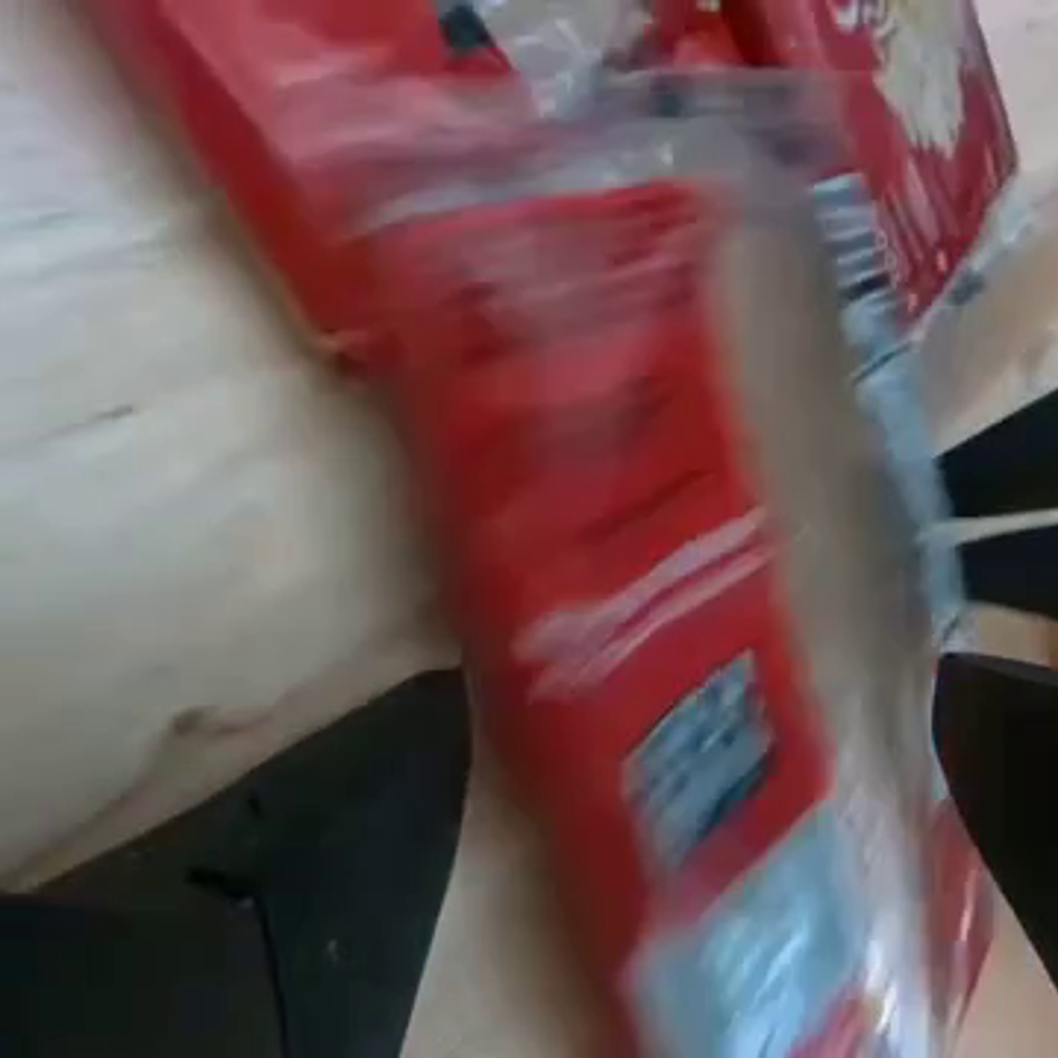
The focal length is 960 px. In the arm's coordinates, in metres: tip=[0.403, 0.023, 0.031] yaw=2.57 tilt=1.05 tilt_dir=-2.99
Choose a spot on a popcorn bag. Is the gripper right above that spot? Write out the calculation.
Popcorn bag: at (677, 592)
Where the gripper would land: (600, 711)
Gap right in the image ≈ 0.011 m
Gap up in the image ≈ 0.016 m
Image right, in the arm's axes = (cos(yaw), sin(yaw)) = (cos(2.57), sin(2.57)) = (-0.841, 0.541)
Image up, in the arm's axes = (-sin(yaw), cos(yaw)) = (-0.541, -0.841)
Move = gap right × image right + gap up × image up = 0.011 × (-0.841, 0.541) + 0.016 × (-0.541, -0.841) = (-0.018, -0.008) m
New position = tip + move = (0.403, 0.023) + (-0.018, -0.008) = (0.385, 0.015) m
Distance to move = √((-0.018)² + (-0.008)²) = 0.01970 m
Lined up (within 0.02 m)? 0.01970 < 0.02, so yes
